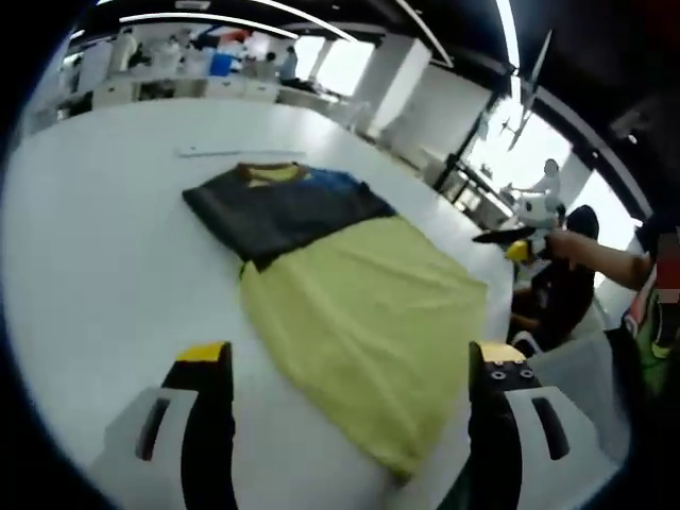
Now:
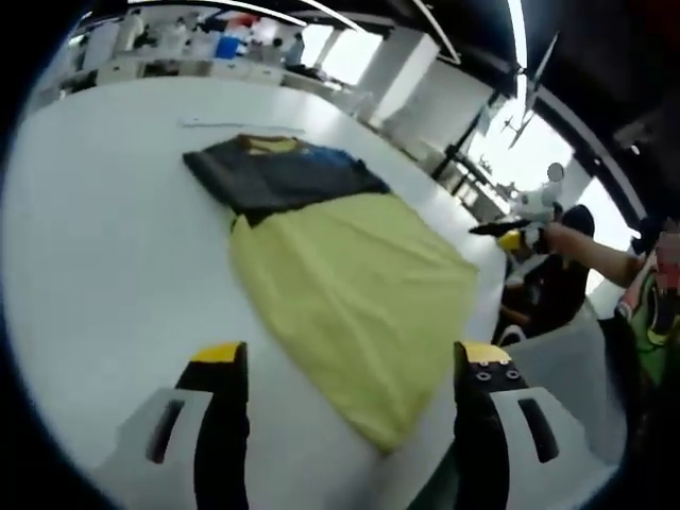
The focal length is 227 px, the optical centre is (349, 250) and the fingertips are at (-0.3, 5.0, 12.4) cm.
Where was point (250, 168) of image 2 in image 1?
[252, 204]
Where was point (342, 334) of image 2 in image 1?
[356, 373]
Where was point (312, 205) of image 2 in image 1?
[319, 240]
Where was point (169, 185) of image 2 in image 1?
[170, 227]
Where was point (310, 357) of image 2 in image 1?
[326, 398]
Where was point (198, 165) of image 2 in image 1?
[197, 202]
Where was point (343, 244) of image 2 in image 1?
[353, 280]
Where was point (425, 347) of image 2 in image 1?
[438, 376]
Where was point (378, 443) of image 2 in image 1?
[392, 467]
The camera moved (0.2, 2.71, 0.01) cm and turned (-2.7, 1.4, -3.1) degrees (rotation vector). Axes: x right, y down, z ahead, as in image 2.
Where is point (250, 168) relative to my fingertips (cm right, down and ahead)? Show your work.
Same point in image 1: (252, 204)
Lens distortion: too large to triangulate
Estimated depth ≈ 25.7 cm
Right of the camera ≈ -12.7 cm
Down from the camera ≈ -10.5 cm
From the fingertips = (right, down, depth) - fingertips = (-12.7, -10.5, 25.7) - (-0.3, 5.0, 12.4) = (-12.4, -15.5, 13.3) cm
Between the fingers? no
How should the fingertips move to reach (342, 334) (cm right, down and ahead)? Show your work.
Same point in image 1: (356, 373)
Lens distortion: too large to triangulate
Estimated depth ≈ 17.3 cm
Right of the camera ≈ -0.5 cm
Down from the camera ≈ 6.7 cm
From the fingertips = (right, down, depth) - fingertips = (-0.5, 6.7, 17.3) - (-0.3, 5.0, 12.4) = (-0.2, 1.7, 4.9) cm
Between the fingers? no
